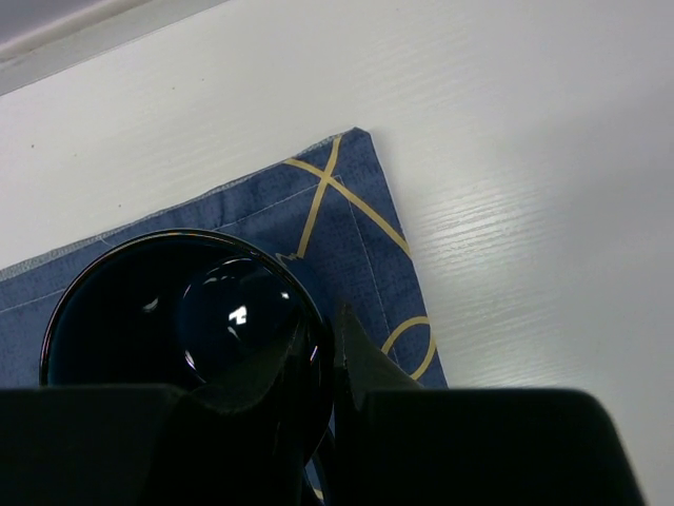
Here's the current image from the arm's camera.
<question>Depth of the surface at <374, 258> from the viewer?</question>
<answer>Approx. 8.7 inches.</answer>
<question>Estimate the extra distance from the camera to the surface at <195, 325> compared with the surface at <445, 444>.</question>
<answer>Approx. 6.3 inches.</answer>
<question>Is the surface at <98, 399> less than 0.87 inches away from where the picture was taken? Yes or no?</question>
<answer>No.</answer>
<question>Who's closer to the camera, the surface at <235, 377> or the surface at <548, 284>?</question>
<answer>The surface at <235, 377>.</answer>
